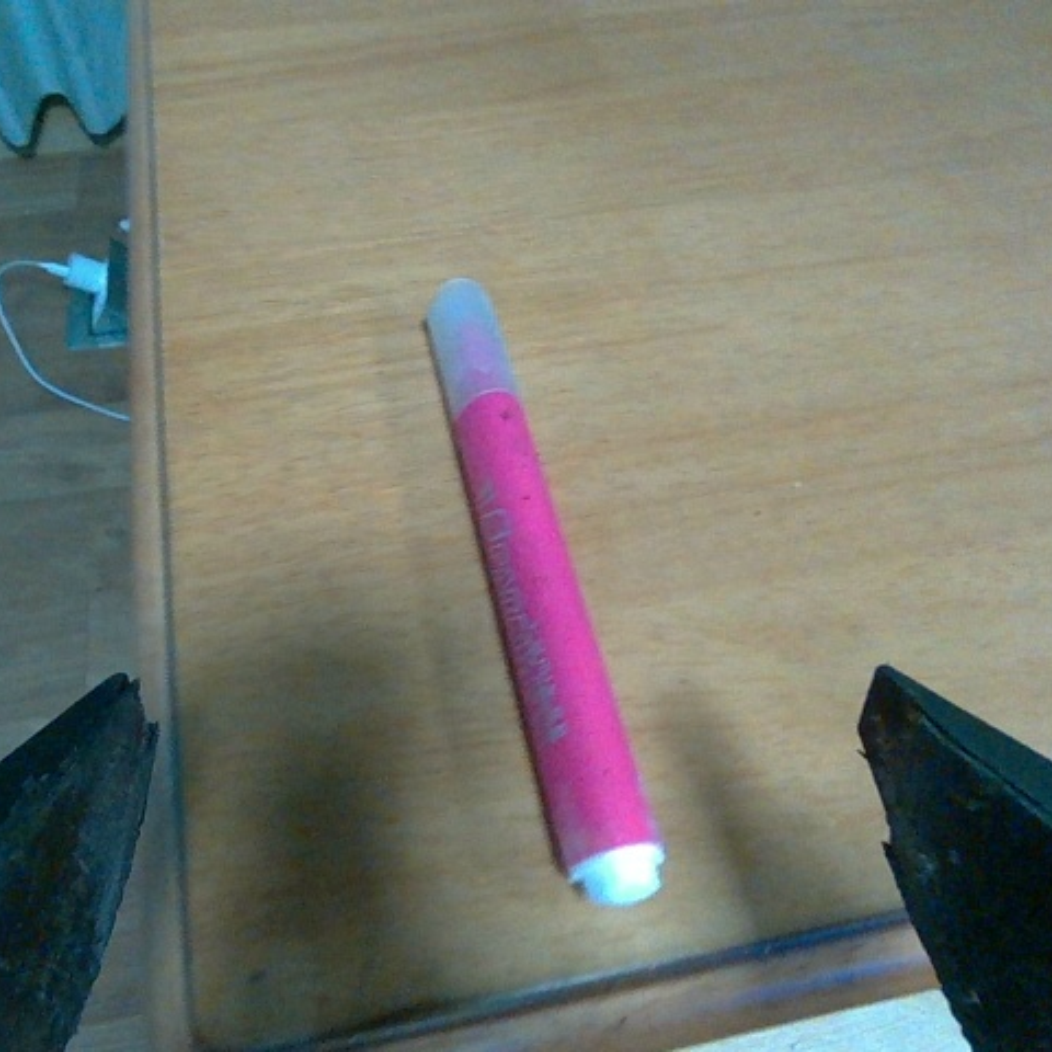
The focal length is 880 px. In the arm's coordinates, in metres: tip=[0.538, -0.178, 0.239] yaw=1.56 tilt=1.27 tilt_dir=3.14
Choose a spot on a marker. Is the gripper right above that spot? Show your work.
Marker: at (540, 592)
Going straight down, the gripper lands at: (464, 890)
Offset right in the image ≈ 0.015 m
Offset up in the image ≈ 0.044 m
Image right, in the arm's axes = (cos(yaw), sin(yaw)) = (cos(1.56), sin(1.56)) = (0.011, 1.000)
Image up, in the arm's axes = (-sin(yaw), cos(yaw)) = (-1.000, 0.011)
Move = offset right · image right + offset up · image up = 0.015 · (0.011, 1.000) + 0.044 · (-1.000, 0.011) = (-0.044, 0.015) m
Target = tip + move = (0.538, -0.178) + (-0.044, 0.015) = (0.494, -0.163) m
Length of the move = √((-0.044)² + 0.015²) = 0.046 m
Lined up (within 0.02 m)? 0.046 ≥ 0.02, so no
